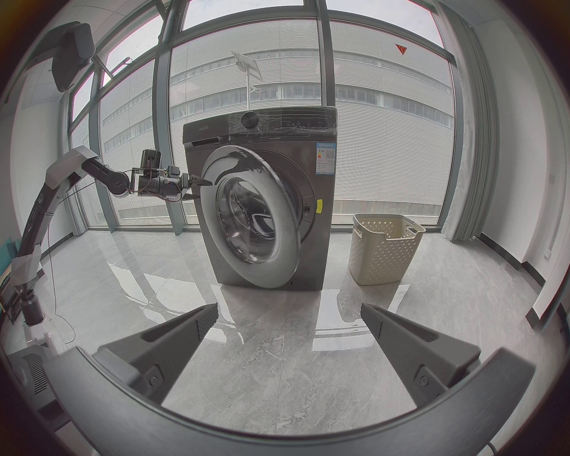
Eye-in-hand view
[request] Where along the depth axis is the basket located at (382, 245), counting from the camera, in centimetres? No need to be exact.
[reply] 67
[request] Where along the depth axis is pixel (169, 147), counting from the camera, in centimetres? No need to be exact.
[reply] 117
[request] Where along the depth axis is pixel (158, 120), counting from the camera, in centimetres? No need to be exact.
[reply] 95
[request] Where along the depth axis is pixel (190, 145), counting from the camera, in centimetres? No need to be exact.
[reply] 50
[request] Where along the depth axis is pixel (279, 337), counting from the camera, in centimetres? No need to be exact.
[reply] 56
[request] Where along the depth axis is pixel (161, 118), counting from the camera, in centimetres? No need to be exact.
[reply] 98
